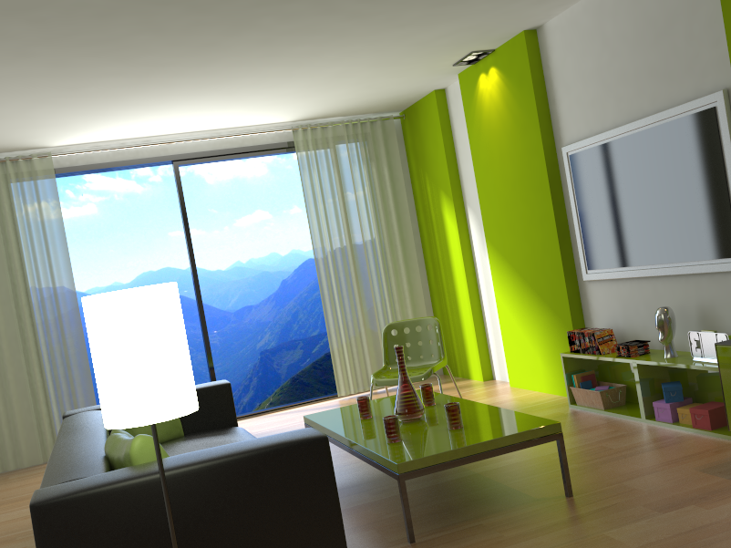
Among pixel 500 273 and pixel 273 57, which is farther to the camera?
pixel 500 273

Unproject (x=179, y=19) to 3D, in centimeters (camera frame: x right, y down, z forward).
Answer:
(-98, -134, 428)

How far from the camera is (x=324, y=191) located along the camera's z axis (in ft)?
25.1

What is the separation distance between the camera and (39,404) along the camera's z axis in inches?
266

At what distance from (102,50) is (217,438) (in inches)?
89.5

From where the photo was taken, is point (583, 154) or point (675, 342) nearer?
point (675, 342)

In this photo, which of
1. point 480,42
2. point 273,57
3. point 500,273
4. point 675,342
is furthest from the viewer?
point 500,273

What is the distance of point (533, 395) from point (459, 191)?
6.58 feet

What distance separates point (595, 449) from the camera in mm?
4385

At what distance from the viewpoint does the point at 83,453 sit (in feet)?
10.9

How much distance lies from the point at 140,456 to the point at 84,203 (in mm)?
10765

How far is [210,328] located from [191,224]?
5.76ft

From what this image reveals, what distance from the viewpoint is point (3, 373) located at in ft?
22.0

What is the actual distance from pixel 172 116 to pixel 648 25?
367 centimetres

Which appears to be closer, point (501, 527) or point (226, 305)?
point (501, 527)

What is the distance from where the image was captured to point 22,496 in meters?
5.72

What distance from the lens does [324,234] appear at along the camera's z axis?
763 centimetres

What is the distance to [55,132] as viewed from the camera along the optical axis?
6.37 m

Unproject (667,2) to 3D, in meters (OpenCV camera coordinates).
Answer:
(1.66, -1.49, 4.45)

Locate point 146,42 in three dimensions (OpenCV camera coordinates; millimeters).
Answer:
(-1227, -1295, 4558)

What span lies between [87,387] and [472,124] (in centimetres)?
392

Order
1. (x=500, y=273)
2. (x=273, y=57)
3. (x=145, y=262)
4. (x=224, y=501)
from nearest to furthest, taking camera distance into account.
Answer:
(x=224, y=501)
(x=273, y=57)
(x=500, y=273)
(x=145, y=262)

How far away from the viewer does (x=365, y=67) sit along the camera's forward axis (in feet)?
19.6
